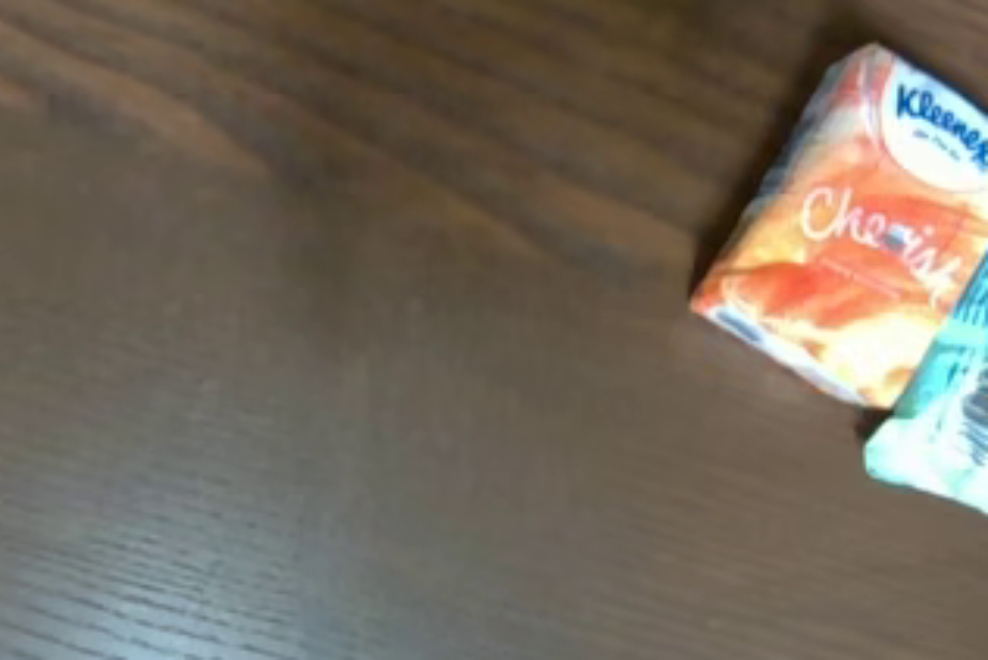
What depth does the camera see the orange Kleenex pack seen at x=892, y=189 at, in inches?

Around 9.4in

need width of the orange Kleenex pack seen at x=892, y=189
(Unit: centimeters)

Around 5.4cm

